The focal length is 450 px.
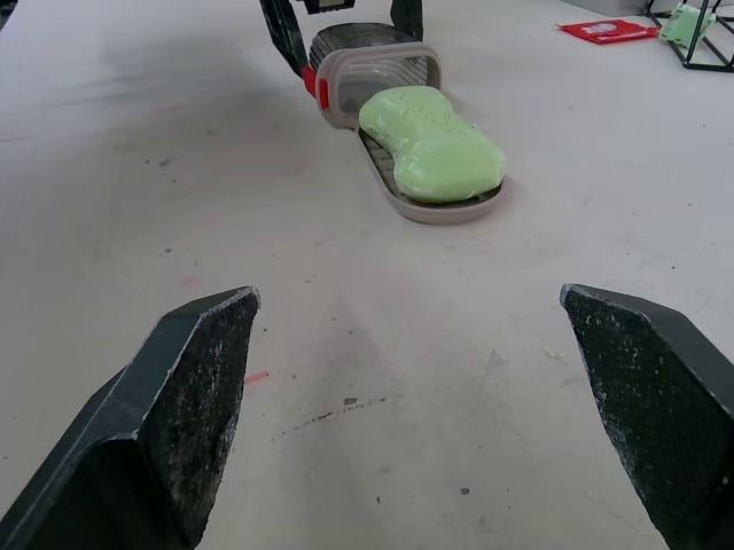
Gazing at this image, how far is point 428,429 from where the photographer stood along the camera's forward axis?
0.121m

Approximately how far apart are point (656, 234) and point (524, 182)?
0.210ft

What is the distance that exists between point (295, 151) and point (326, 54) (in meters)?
0.057

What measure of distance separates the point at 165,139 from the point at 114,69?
0.548 ft

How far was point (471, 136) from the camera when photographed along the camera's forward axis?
0.649 feet

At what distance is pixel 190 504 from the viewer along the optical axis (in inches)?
2.61

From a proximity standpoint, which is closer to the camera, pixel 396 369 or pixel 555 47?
pixel 396 369

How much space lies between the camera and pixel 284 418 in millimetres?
123

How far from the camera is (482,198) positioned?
0.196 m

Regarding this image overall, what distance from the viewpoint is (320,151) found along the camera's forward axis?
25.2 cm

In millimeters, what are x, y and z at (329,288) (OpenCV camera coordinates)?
(-14, 5, 163)

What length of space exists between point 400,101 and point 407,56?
4.4cm

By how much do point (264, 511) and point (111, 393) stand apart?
0.060 meters

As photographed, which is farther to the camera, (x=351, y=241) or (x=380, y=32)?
(x=380, y=32)

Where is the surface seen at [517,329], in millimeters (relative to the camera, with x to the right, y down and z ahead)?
(50, 18, 149)

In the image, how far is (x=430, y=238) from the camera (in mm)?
188

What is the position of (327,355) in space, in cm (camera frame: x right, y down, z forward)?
(-1.3, 2.5, 14.0)

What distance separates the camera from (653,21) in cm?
44.0

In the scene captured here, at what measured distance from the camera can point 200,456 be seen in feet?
0.229

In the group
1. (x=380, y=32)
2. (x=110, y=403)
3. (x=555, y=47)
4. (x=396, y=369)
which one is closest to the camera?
(x=110, y=403)

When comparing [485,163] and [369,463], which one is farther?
[485,163]

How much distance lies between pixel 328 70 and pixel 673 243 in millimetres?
186

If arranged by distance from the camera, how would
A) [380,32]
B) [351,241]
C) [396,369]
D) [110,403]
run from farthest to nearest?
[380,32] → [351,241] → [396,369] → [110,403]
